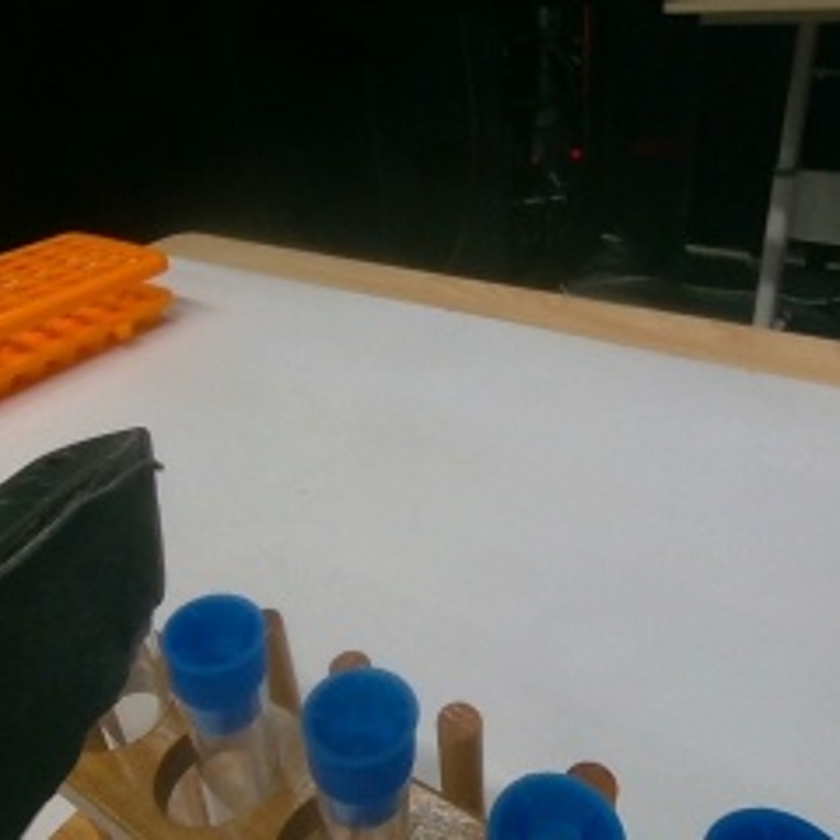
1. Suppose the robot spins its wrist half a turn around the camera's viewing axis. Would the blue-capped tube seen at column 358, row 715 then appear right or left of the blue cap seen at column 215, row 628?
left
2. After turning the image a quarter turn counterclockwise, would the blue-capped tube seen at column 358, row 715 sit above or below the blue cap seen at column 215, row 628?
above
